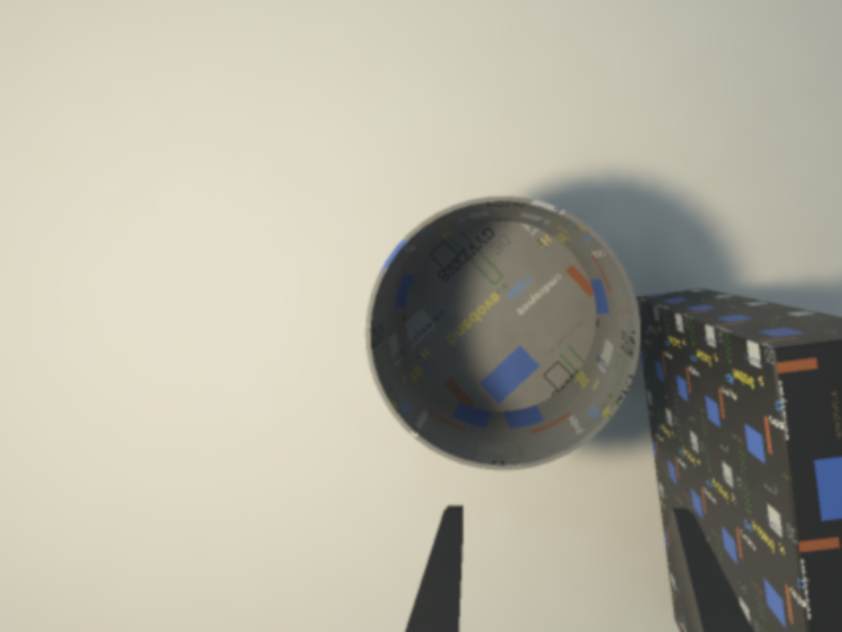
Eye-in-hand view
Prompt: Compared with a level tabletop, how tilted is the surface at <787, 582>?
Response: approximately 90°

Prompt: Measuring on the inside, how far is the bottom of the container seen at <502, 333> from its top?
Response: approximately 9.5 centimeters

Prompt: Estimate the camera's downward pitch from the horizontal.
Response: approximately 83°

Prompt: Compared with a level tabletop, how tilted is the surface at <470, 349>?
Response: approximately 0°

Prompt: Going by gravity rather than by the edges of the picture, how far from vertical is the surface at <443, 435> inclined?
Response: approximately 3°

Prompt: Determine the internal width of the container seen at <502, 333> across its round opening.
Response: approximately 12.3 centimeters

